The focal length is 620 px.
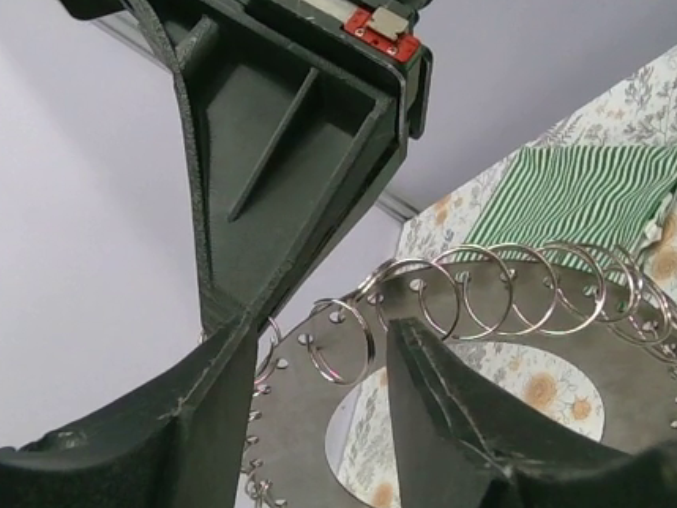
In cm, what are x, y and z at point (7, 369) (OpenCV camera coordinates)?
(-36.7, 12.9, 67.2)

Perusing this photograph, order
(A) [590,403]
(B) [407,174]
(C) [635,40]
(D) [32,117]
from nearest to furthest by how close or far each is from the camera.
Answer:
(A) [590,403]
(C) [635,40]
(D) [32,117]
(B) [407,174]

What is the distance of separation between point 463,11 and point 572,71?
0.16 meters

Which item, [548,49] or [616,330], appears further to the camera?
[548,49]

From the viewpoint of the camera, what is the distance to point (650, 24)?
2.294ft

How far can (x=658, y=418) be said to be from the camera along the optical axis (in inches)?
6.73

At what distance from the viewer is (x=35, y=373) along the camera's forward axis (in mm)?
686

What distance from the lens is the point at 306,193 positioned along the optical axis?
0.553 feet

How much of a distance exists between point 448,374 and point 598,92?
2.584ft

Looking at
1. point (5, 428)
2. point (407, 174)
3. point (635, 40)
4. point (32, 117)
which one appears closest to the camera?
point (5, 428)

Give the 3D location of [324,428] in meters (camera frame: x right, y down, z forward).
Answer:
(-0.004, 0.050, 0.177)

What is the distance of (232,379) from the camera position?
0.11m

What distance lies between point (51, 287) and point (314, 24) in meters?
0.67

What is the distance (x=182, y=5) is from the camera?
180 mm

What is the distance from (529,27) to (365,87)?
2.195ft

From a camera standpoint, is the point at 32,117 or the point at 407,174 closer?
the point at 32,117

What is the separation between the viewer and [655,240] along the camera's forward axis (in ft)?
1.76

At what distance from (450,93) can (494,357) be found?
391mm

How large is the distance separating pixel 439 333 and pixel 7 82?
818mm

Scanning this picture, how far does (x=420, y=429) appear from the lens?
95 mm

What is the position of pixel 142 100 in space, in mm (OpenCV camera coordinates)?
(-285, -224, 888)

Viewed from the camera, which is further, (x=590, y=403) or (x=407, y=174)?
(x=407, y=174)

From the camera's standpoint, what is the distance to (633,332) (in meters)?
0.15
